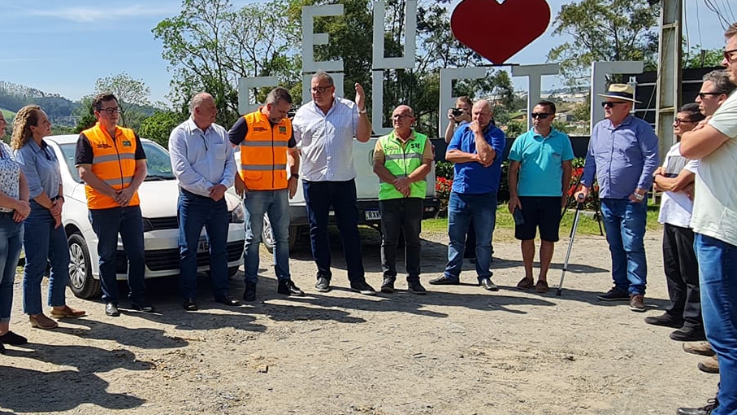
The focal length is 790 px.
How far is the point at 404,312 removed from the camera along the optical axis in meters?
7.39

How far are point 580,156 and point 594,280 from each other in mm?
12519

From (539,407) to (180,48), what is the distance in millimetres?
37039

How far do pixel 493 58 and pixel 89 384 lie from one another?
10.9m

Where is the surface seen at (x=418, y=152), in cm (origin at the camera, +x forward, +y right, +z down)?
(819, 44, -54)

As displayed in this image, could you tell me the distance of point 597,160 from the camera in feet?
27.4

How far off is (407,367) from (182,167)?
279 centimetres

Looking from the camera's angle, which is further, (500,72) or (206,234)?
(500,72)

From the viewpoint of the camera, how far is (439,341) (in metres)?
6.42

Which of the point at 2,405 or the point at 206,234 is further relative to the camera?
the point at 206,234

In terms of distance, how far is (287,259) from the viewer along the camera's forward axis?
7.75 meters

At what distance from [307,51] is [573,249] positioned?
7.19 metres

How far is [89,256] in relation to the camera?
736 cm

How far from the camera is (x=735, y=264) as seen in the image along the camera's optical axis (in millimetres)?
4317

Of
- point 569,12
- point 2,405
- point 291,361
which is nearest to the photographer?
point 2,405

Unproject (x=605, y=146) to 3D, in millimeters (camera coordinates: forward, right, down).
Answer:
(8226, 2164, -573)

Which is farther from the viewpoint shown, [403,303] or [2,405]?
[403,303]

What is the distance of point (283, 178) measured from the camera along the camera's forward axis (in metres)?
7.67

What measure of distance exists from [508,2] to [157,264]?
8936mm

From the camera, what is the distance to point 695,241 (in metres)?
4.50

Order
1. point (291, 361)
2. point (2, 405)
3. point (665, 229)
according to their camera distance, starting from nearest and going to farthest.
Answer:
point (2, 405) → point (291, 361) → point (665, 229)

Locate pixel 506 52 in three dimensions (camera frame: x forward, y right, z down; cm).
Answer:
(1446, 223, -263)

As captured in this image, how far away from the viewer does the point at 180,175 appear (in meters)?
7.05
